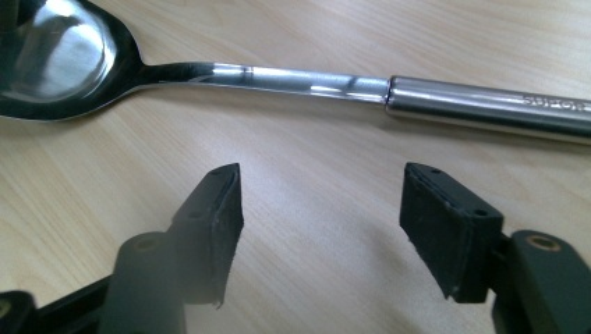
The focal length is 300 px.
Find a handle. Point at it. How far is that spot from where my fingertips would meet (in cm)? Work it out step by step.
Where the fingertips would meet: at (319, 184), depth ≈ 11.2 cm
Handle: at (522, 113), depth ≈ 13.5 cm
Forward = object depth − fingertip depth = 13.5 − 11.2 = 2.3 cm
Right of the fingertips ≈ 9.3 cm
Down from the fingertips ≈ -3.1 cm
Distance = √(forward² + right² + down²) = √(2.3² + 9.3² + (-3.1)²) = 10.1 cm
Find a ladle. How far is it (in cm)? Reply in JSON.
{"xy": [73, 66], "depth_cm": 16.9}
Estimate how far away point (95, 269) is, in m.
0.13
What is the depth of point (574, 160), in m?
0.14
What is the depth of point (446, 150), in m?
0.14
